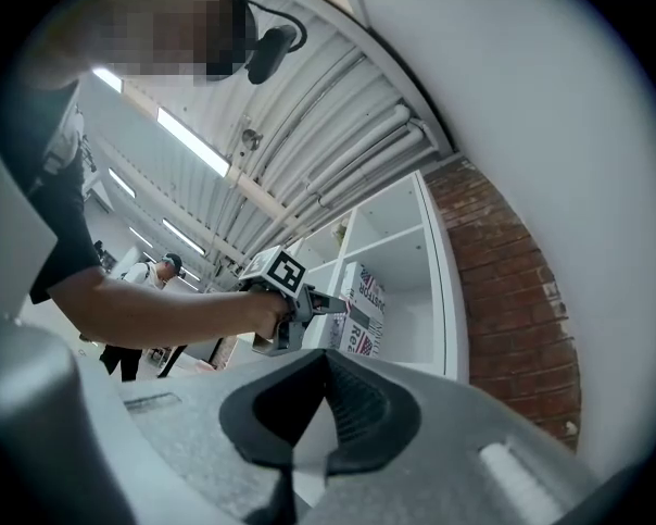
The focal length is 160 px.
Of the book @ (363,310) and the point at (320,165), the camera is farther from the point at (320,165).
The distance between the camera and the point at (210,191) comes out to 224 cm.
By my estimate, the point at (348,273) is 46 cm from the camera.
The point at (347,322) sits 37 cm from the camera.
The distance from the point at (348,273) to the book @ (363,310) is 11 cm.
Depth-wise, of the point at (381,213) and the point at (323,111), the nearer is the point at (381,213).
